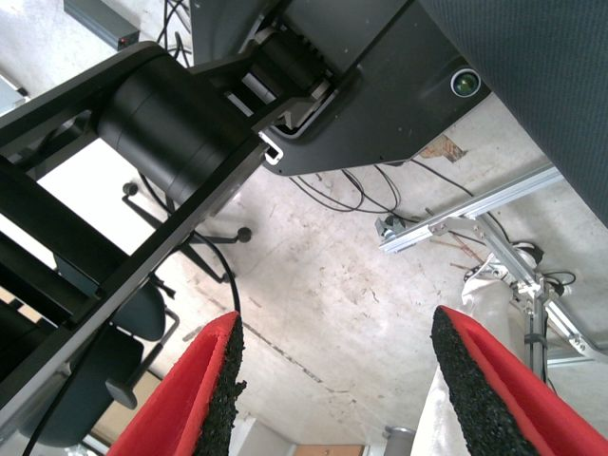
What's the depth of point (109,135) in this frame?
It's roughly 0.379 metres from the lens.
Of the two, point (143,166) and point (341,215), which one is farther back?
The more distant is point (341,215).
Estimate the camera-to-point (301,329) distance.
2.119 metres from the camera.
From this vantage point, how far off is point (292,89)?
That's 0.674 metres.
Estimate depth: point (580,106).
That's 0.105 metres.
